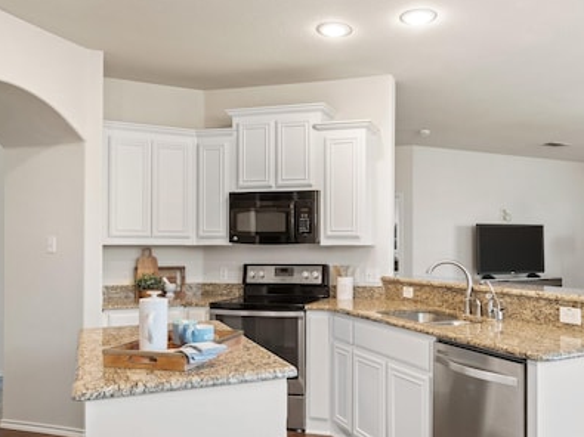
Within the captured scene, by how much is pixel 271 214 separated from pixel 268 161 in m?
0.40

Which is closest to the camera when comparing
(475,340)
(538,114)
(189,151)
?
(475,340)

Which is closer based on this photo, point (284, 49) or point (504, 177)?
point (284, 49)

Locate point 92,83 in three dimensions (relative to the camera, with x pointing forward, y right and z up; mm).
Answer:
(3750, -1319, 896)

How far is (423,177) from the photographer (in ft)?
22.8

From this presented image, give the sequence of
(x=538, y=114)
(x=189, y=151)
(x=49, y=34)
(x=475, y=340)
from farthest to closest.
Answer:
1. (x=538, y=114)
2. (x=189, y=151)
3. (x=49, y=34)
4. (x=475, y=340)

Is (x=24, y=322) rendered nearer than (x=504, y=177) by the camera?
Yes

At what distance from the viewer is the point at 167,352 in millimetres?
1662

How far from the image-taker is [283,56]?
3.72 m

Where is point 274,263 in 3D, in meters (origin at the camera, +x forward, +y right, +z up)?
(4.32, -0.14, -0.38)

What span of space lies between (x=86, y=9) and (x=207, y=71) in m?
1.07

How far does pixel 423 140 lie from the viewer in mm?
6602

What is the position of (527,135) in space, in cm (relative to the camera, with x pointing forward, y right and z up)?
(606, 281, 100)

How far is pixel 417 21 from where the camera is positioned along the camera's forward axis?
10.1 ft

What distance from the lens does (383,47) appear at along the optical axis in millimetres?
3504

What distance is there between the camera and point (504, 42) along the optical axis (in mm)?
3332

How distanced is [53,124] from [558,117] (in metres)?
4.55

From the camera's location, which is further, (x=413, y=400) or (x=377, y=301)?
(x=377, y=301)

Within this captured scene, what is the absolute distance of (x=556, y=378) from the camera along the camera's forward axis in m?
1.84

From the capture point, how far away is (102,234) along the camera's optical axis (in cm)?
376

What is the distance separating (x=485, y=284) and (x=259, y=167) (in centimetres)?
193

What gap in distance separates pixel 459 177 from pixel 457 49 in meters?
3.90

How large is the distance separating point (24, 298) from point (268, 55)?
2.37 m
